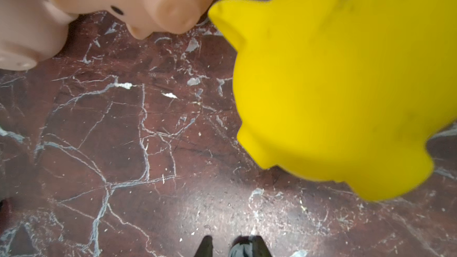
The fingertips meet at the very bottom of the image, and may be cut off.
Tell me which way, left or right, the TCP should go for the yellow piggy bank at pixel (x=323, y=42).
right
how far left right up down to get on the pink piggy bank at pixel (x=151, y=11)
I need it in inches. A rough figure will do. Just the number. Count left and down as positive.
(2, -4)
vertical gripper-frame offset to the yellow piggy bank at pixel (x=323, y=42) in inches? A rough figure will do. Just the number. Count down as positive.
-4
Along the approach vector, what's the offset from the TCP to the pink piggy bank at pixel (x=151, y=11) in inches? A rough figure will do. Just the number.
3
